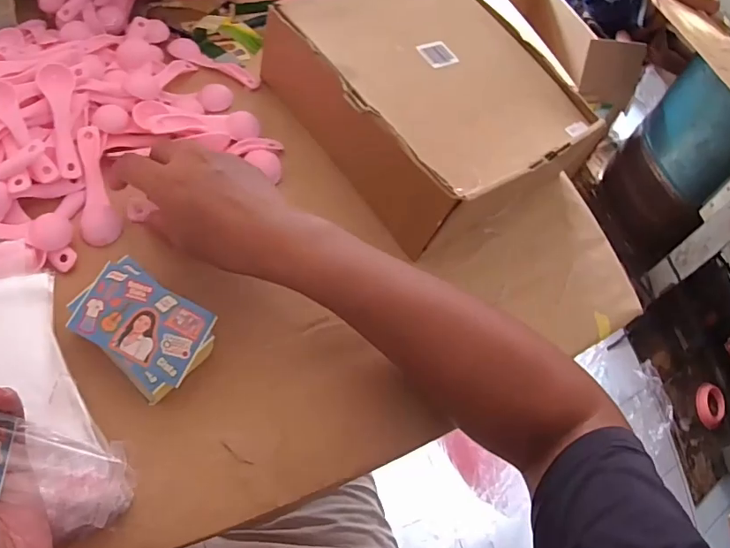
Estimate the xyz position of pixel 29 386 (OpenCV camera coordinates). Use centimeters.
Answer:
(-22.2, 7.8, 31.0)

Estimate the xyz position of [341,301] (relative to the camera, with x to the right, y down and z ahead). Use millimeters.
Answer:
(-15, 19, 366)

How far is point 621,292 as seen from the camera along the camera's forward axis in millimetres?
554

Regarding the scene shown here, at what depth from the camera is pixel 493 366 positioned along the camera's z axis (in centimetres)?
34.9

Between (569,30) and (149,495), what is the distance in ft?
7.221

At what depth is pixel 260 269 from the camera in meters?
0.366

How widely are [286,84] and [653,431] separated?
1.686 metres

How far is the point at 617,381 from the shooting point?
1620mm

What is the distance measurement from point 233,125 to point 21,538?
39.4cm

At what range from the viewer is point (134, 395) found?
1.194ft

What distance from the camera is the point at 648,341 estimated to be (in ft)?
5.914

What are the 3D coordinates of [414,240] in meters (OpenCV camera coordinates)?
(0.043, -0.029, 0.470)

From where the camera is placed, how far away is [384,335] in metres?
0.368

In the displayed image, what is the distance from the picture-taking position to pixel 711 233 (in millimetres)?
1644

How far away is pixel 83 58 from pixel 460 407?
0.451 meters

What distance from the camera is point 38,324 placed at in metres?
0.330
